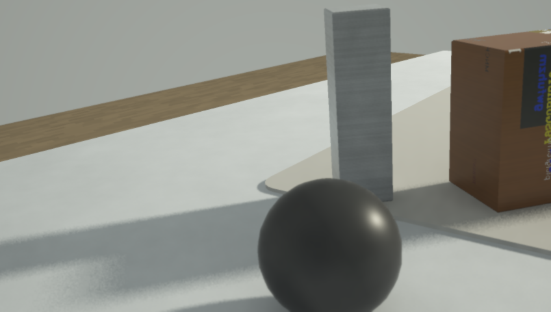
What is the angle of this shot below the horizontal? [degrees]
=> About 18°.
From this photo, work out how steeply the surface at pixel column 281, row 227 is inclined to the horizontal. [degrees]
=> About 50°.
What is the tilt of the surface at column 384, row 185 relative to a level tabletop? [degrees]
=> About 90°.
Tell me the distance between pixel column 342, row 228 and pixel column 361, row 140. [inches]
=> About 4.9 inches.
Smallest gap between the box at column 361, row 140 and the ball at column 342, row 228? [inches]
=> About 2.9 inches.
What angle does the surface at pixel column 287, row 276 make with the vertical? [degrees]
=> About 2°.
